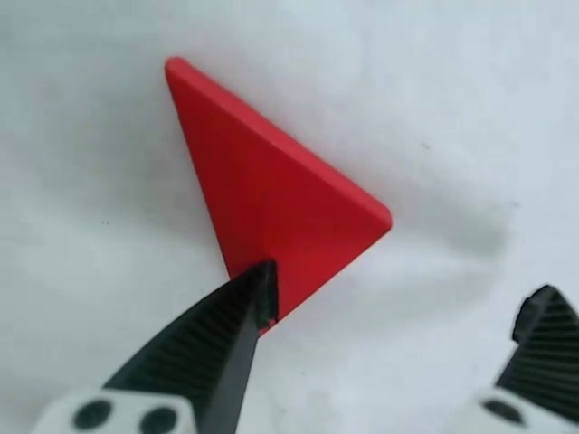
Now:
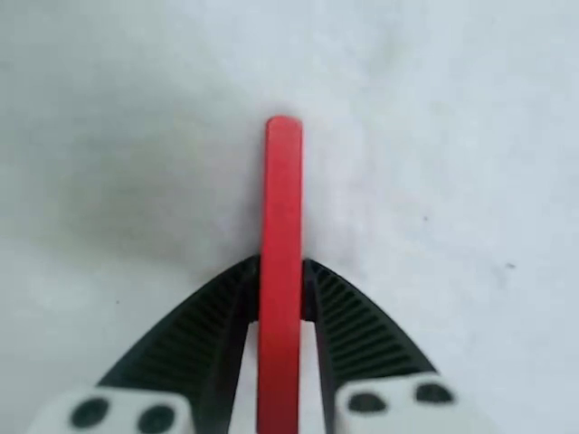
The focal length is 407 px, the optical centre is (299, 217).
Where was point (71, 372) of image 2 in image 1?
[49, 293]
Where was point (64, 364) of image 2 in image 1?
[41, 286]
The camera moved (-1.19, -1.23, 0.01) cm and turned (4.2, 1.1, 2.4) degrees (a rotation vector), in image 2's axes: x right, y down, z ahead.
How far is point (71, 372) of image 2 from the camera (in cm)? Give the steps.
Same point in image 1: (49, 293)
Lens distortion: small
Corrected for the turn = (49, 293) rotated by (-4.2, -1.1, -2.4) degrees = (38, 336)
Disparity in y = 336 - 372 = -36 px
Pixels from centre = 336 - 217 = 119 px
Depth = (focal length · move down - pixels from centre · move ahead) / disparity = (407 · (-1.23) - 119 · 0.01) / (-36) = (-500.61 - 1.19) / (-36) = -501.8 / (-36) = 13.9 cm
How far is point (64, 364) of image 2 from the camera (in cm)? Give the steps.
Same point in image 1: (41, 286)
Lens distortion: small
Corrected for the turn = (41, 286) rotated by (-4.2, -1.1, -2.4) degrees = (29, 330)
Disparity in x = 29 - 64 = -35 px
Pixels from centre = 29 - 299 = -270 px
Depth = (focal length · move right - pixels from centre · move ahead) / disparity = (407 · (-1.19) - (-270) · 0.01) / (-35) = (-484.33 - (-2.7)) / (-35) = -481.63 / (-35) = 13.8 cm
